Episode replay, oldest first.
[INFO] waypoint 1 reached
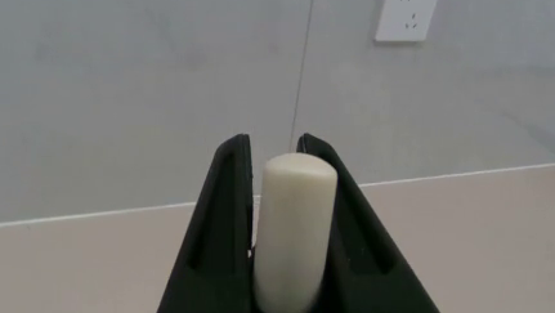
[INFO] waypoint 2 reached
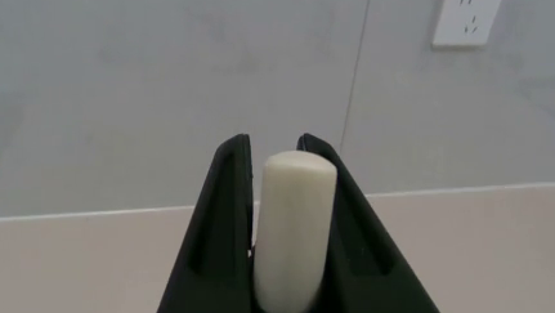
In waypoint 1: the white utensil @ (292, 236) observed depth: 7.5 centimeters
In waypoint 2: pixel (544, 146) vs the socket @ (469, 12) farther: pixel (544, 146)
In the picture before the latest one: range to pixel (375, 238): 8.5 centimeters
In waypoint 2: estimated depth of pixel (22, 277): 52.8 centimeters
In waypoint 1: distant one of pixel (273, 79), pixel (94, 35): pixel (273, 79)
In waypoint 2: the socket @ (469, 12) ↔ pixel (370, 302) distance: 62.0 centimeters
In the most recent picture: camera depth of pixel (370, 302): 7.1 centimeters
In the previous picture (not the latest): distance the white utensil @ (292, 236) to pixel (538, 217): 81.7 centimeters
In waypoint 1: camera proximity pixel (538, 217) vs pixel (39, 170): pixel (39, 170)
